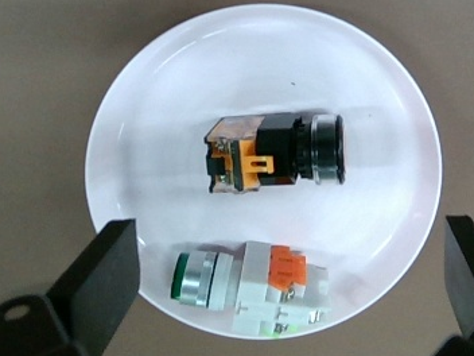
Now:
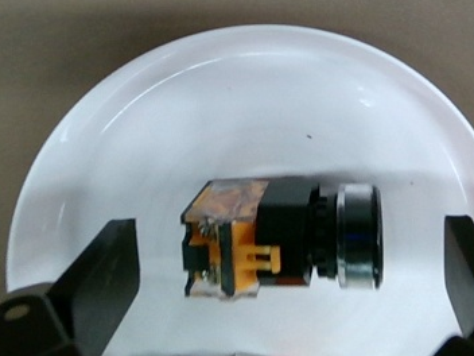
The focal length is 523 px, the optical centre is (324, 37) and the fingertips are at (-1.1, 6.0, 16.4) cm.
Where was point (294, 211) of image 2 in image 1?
[281, 132]
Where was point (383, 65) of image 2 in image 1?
[345, 31]
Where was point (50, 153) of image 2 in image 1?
[109, 100]
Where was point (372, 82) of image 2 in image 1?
[338, 43]
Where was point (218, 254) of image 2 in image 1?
[231, 163]
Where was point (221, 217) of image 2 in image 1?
[232, 138]
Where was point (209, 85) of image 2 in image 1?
[219, 48]
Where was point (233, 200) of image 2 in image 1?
[239, 128]
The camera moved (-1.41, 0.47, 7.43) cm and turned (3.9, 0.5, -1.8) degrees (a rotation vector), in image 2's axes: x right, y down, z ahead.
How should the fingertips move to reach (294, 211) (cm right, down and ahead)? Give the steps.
Match in image 1: (281, 132)
Lens distortion: small
Corrected for the turn = (281, 132) rotated by (-3.9, -0.5, 1.8) degrees = (272, 168)
Parallax in y = 168 - 211 = -43 px
Pixels from centre = 168 - 37 = 131 px
Depth = (focal length · move down - pixels from centre · move ahead) / parallax = (523 · 0.47 - 131 · 7.43) / (-43) = (245.81 - 973.33) / (-43) = -727.52 / (-43) = 16.9 cm
Right of the camera = (x - centre x) · depth / focal length = (294 - 324) · 16.9 / 523 = -1.0 cm
Down from the camera = (y - centre y) · depth / focal length = (211 - 37) · 16.9 / 523 = 5.6 cm
From the fingertips = (right, down, depth) - fingertips = (-1.0, 5.6, 16.9) - (-1.1, 6.0, 16.4) = (0.1, -0.4, 0.5) cm
Is that point where the fingertips would close? maybe
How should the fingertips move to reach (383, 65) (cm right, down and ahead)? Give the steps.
Match in image 1: (345, 31)
Lens distortion: small
Corrected for the turn = (345, 31) rotated by (-3.9, -0.5, 1.8) degrees = (340, 67)
Parallax in x = 340 - 383 = -43 px
Pixels from centre = 340 - 324 = 16 px
Depth = (focal length · move right - pixels from centre · move ahead) / parallax = (523 · (-1.41) - 16 · 7.43) / (-43) = (-737.43 - 118.88) / (-43) = -856.31 / (-43) = 19.9 cm
Right of the camera = (x - centre x) · depth / focal length = (383 - 324) · 19.9 / 523 = 2.2 cm
Down from the camera = (y - centre y) · depth / focal length = (65 - 37) · 19.9 / 523 = 1.1 cm
From the fingertips = (right, down, depth) - fingertips = (2.2, 1.1, 19.9) - (-1.1, 6.0, 16.4) = (3.3, -4.9, 3.5) cm
Is that point where the fingertips would close? no
